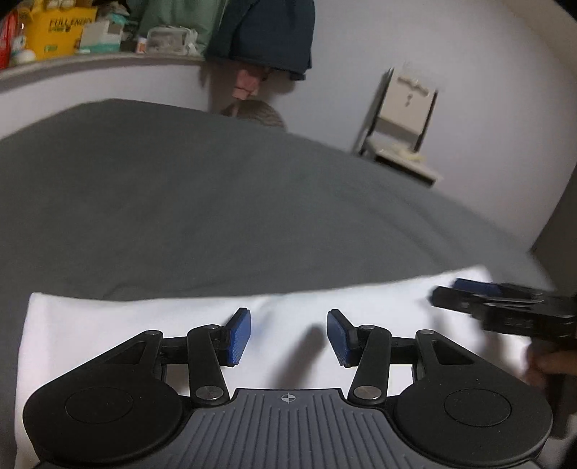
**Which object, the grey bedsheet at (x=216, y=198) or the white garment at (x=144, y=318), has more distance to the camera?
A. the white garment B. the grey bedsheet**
B

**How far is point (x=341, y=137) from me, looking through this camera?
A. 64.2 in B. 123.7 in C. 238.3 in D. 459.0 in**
A

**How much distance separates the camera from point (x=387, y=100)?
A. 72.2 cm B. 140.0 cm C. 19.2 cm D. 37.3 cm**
B

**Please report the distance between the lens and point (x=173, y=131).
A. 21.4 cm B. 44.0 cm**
B

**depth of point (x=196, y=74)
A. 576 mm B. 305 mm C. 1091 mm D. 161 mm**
C

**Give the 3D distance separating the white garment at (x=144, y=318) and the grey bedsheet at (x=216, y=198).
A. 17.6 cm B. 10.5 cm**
A

